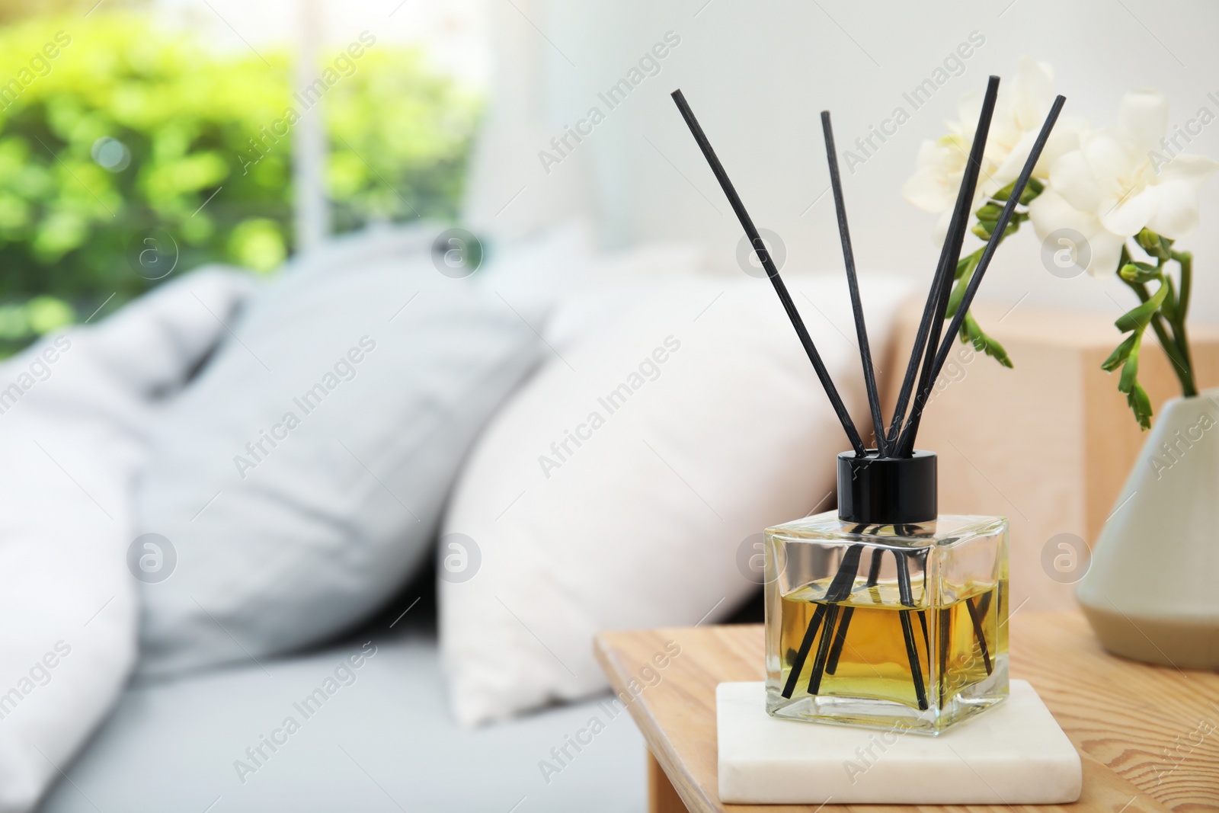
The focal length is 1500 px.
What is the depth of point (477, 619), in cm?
80.8
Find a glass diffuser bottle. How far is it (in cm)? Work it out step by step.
Location: (887, 534)
Endpoints: (883, 724), (990, 81)
Apparent size = √((990 − 883)² + (724 − 81)²) = 652 px
Actual size ≈ 22.1 cm
Distance from the camera = focal length × actual size ÷ apparent size = 1500 × 22.1 ÷ 652 = 50.8 cm
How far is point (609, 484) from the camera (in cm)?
82.3
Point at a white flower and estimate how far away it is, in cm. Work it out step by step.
Location: (999, 144)
Endpoints: (910, 203), (1054, 95)
Apparent size = √((1054 − 910)² + (203 − 95)²) = 180 px
Actual size ≈ 7.0 cm
Distance from the camera = focal length × actual size ÷ apparent size = 1500 × 7.0 ÷ 180 = 58.3 cm
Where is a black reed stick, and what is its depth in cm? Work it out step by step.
Location: (948, 262)
Endpoints: (896, 441), (995, 75)
Apparent size = √((995 − 896)² + (441 − 75)²) = 379 px
Actual size ≈ 13.0 cm
Distance from the camera = focal length × actual size ÷ apparent size = 1500 × 13.0 ÷ 379 = 51.5 cm
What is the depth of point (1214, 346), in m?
0.738
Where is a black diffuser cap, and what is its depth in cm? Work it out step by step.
Location: (887, 489)
Endpoints: (839, 488), (936, 489)
Apparent size = √((936 − 839)² + (489 − 488)²) = 97 px
Actual size ≈ 3.3 cm
Distance from the camera = focal length × actual size ÷ apparent size = 1500 × 3.3 ÷ 97 = 51.0 cm
